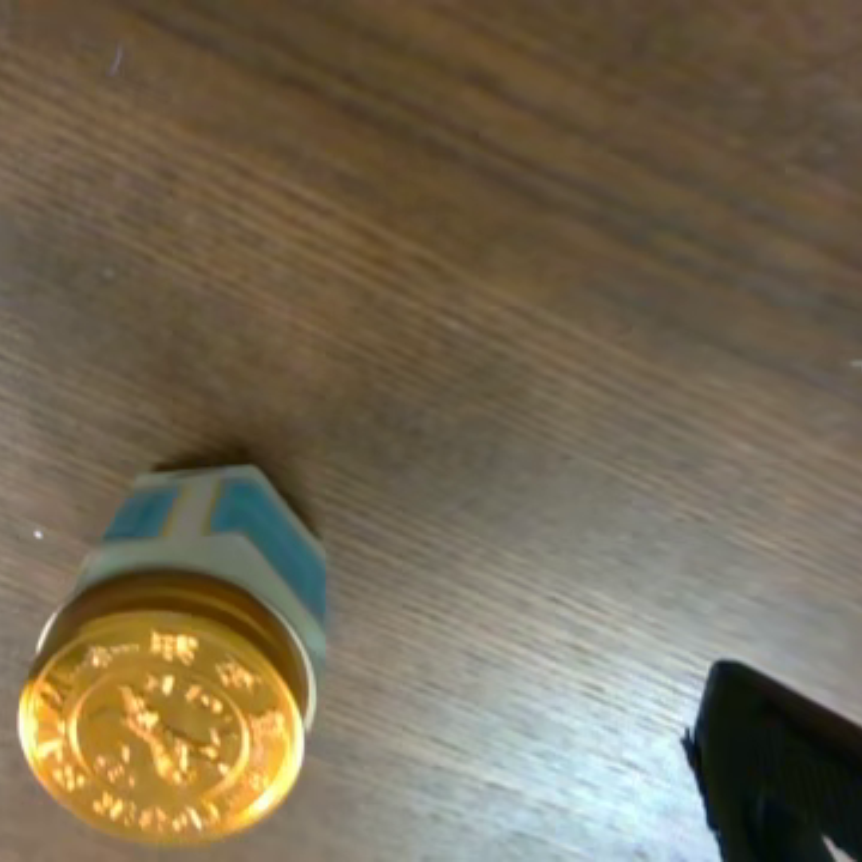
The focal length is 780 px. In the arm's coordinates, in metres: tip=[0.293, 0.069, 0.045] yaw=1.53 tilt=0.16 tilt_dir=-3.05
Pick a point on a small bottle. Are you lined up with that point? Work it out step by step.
Small bottle: at (168, 690)
Spot straight below the gripper: (323, 643)
Gap right in the image ≈ -0.020 m
Gap up in the image ≈ -0.001 m
Image right, in the arm's axes = (cos(yaw), sin(yaw)) = (cos(1.53), sin(1.53)) = (0.041, 0.999)
Image up, in the arm's axes = (-sin(yaw), cos(yaw)) = (-0.999, 0.041)
Move = gap right × image right + gap up × image up = -0.020 × (0.041, 0.999) + (-0.001) × (-0.999, 0.041) = (0.000, -0.020) m
Target = tip + move = (0.293, 0.069) + (0.000, -0.020) = (0.293, 0.049) m
Distance to move = √(0.000² + (-0.020)²) = 0.02000 m
Lined up (within 0.02 m)? 0.02000 ≥ 0.02, so no
